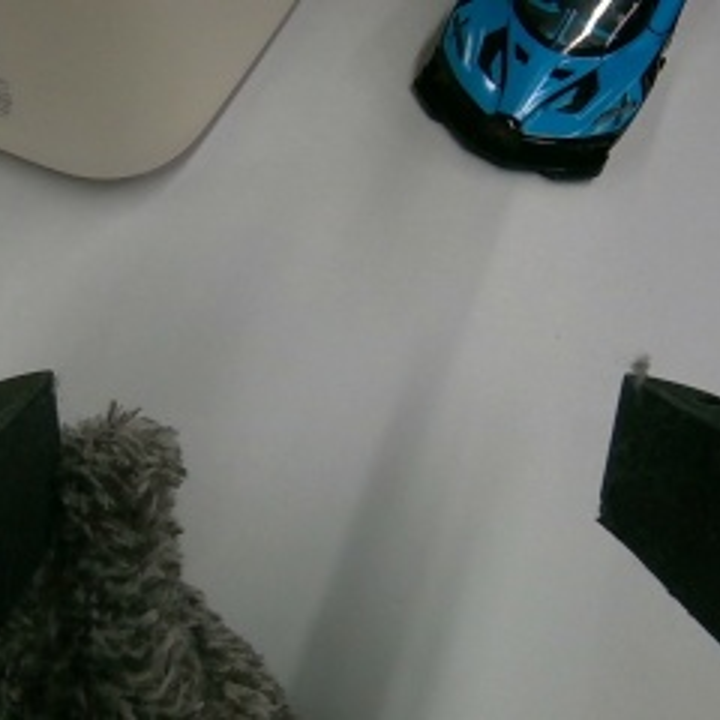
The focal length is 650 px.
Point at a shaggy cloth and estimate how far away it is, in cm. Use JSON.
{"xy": [115, 646], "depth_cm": 8.2}
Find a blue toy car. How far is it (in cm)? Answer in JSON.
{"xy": [535, 82], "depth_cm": 20.0}
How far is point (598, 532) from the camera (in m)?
0.164
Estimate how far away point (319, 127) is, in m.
0.212
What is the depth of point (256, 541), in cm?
15.4
